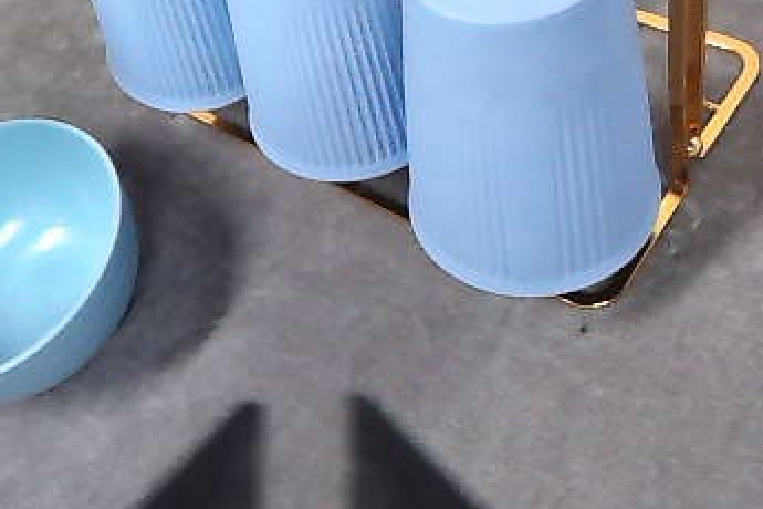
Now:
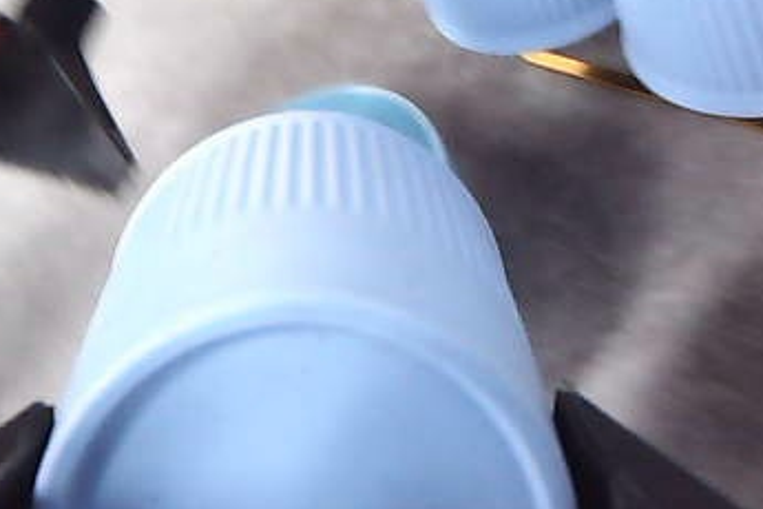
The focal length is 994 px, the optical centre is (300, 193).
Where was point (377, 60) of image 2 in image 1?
[56, 88]
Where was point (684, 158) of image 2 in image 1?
[282, 198]
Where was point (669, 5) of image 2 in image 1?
[278, 105]
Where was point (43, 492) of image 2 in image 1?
moved
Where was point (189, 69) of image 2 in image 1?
out of view
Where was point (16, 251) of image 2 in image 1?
out of view
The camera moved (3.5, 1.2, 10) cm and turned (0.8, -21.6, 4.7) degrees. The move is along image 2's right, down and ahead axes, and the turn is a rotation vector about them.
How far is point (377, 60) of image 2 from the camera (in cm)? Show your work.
Match in image 1: (56, 88)
Lens distortion: small
Without the rotation = (56, 88) rotated by (-0.8, 21.6, -4.7) degrees = (429, 109)
Disparity in x = 429 - 377 = 52 px
Pixels from centre = 429 - 300 = 129 px
Depth = (focal length * move right - pixels from centre * move ahead) / disparity = (994 * 3.5 - 129 * 10) / 52 = (3479 - 1290) / 52 = 2189 / 52 = 42.1 cm
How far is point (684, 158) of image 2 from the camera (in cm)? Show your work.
Match in image 1: (282, 198)
Lens distortion: small
Without the rotation = (282, 198) rotated by (-0.8, 21.6, -4.7) degrees = (674, 198)
Disparity in y = 198 - 158 = 40 px
Pixels from centre = 198 - 193 = 5 px
Depth = (focal length * move down - pixels from centre * move ahead) / disparity = (994 * 1.2 - 5 * 10) / 40 = (1192.8 - 50) / 40 = 1142.8 / 40 = 28.6 cm
